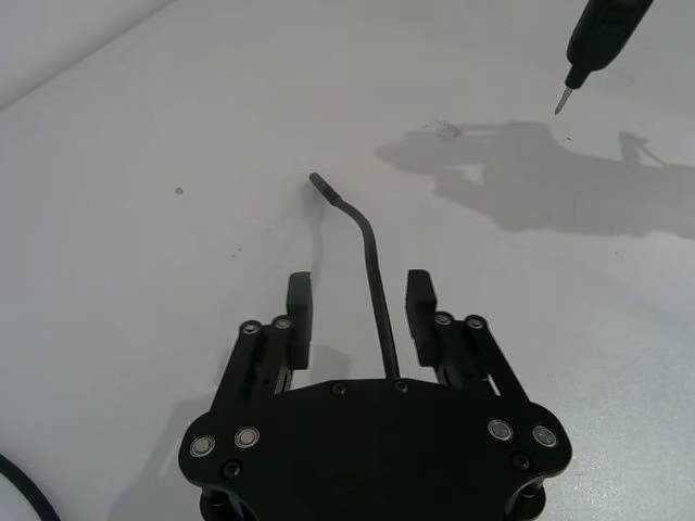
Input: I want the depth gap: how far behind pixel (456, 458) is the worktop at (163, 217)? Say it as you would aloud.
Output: Nineteen centimetres
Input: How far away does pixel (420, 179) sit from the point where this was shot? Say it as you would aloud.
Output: Twenty-nine centimetres
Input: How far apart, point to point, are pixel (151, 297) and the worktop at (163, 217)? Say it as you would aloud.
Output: Six centimetres
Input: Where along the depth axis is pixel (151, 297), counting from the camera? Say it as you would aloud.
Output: Twenty-five centimetres
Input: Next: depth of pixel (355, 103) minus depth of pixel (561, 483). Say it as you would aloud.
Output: Fifteen centimetres
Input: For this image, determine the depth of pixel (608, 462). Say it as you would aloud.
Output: Nineteen centimetres
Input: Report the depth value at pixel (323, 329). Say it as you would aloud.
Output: Twenty-three centimetres
